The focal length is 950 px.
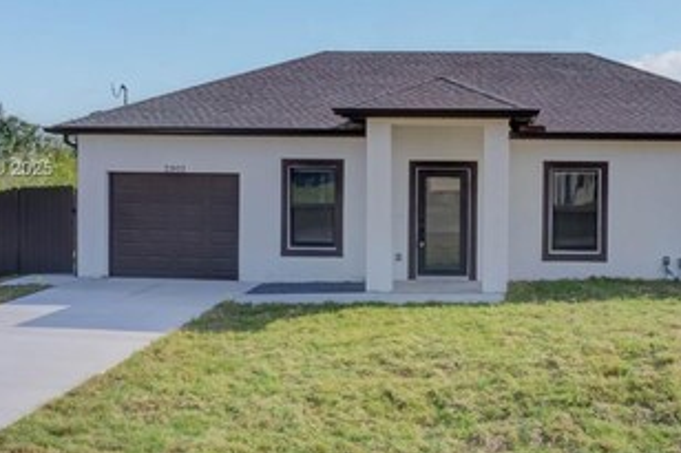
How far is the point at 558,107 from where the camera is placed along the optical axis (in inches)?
655

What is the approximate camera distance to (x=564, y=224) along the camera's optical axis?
52.2 ft

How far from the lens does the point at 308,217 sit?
1648 cm

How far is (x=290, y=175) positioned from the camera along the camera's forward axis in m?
16.5

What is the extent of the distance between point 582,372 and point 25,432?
17.3 feet

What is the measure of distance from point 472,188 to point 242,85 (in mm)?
5264

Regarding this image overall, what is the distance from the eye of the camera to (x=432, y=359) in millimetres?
10457

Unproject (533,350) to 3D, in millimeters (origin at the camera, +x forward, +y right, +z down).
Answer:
(10586, 2172, 1395)

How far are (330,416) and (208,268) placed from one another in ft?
26.8

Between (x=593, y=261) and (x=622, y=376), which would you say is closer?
(x=622, y=376)

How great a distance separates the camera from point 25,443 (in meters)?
8.29

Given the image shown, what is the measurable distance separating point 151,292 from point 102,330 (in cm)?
284

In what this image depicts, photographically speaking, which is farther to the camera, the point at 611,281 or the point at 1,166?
the point at 1,166

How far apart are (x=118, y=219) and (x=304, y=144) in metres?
3.51

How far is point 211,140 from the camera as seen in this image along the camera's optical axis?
16.6m

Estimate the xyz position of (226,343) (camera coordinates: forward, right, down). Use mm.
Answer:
(11532, -1299, 1359)

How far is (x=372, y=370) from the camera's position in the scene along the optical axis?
10209 millimetres

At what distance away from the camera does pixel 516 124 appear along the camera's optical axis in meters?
14.9

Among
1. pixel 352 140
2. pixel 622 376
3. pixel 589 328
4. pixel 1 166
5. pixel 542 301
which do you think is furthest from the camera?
pixel 1 166

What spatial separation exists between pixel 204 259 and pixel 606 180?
277 inches

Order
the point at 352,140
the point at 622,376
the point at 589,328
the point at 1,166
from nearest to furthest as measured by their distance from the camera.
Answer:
the point at 622,376 < the point at 589,328 < the point at 352,140 < the point at 1,166

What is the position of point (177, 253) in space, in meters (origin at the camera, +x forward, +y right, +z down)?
(17.03, -2.75, 0.44)
